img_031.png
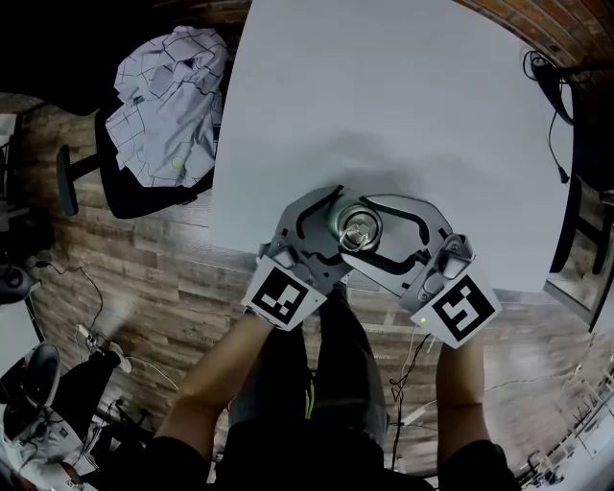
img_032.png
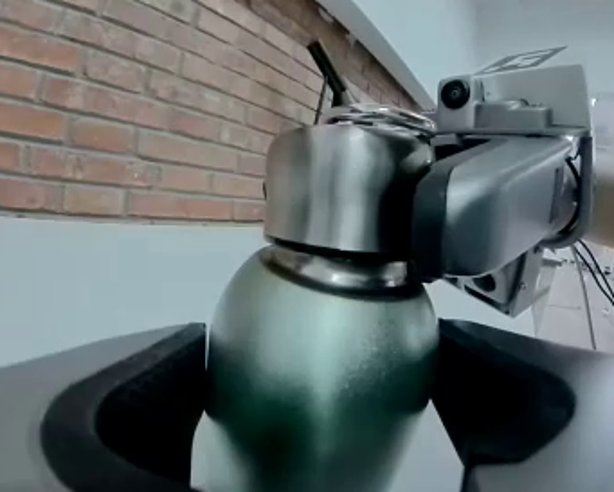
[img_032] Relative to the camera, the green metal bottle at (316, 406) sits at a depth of 7.7 centimeters.
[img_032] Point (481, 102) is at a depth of 11.1 centimeters.
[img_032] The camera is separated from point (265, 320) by 8.3 centimeters.
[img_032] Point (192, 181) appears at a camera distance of 55.6 centimeters.
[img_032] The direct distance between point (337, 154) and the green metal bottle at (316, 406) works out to 7.3 centimeters.
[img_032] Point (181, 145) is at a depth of 51.3 centimeters.
